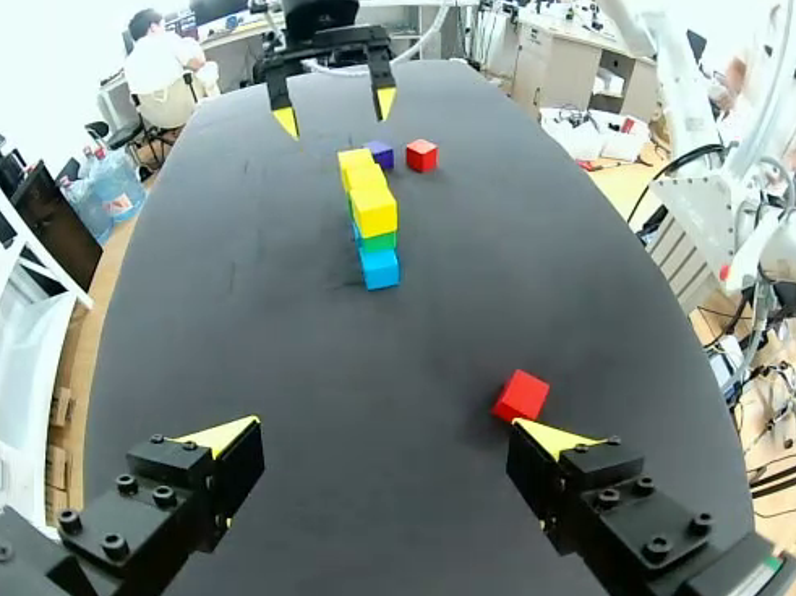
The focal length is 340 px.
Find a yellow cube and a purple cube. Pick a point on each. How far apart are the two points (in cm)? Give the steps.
Yellow cube: at (373, 203), depth ≈ 26.0 cm
Purple cube: at (388, 149), depth ≈ 41.0 cm
Offset in the image plane ≈ 11.8 cm
Depth offset = 41.0 - 26.0 = 15.0 cm
Total distance = sqrt(offset in the image plane^2 + depth offset^2) = sqrt(11.8^2 + 15.0^2) = 19.1 cm
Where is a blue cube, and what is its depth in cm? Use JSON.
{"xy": [380, 266], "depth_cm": 30.1}
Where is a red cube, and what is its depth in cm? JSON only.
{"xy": [521, 400], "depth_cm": 22.7}
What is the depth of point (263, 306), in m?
0.317
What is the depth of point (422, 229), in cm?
36.7
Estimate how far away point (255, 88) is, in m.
0.675
